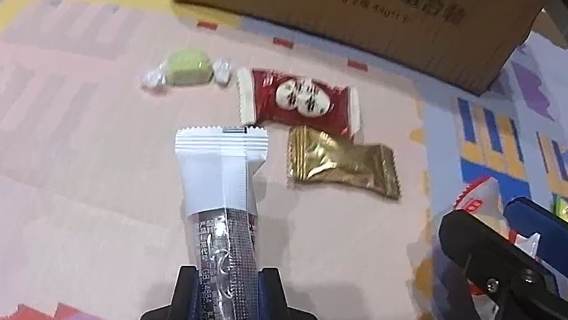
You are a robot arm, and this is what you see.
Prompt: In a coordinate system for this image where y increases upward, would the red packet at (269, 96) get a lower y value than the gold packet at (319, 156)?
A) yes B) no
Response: B

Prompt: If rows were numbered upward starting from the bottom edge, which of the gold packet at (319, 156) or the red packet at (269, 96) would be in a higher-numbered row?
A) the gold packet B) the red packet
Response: B

